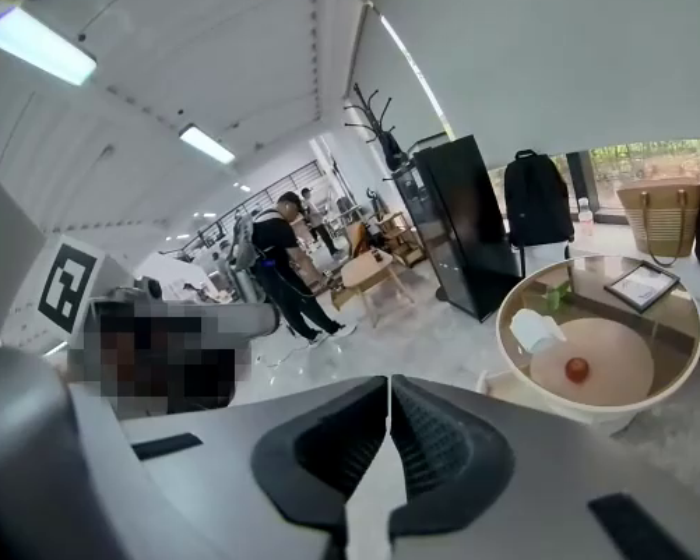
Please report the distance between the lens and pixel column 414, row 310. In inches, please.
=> 70.6 inches.
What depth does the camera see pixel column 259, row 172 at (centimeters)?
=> 386.2 centimeters.
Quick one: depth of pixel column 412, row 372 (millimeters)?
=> 1211 millimeters.
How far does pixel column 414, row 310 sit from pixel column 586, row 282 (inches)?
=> 55.0 inches.
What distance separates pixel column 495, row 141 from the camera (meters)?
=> 0.978 meters.
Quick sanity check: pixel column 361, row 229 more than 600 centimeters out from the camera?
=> No.
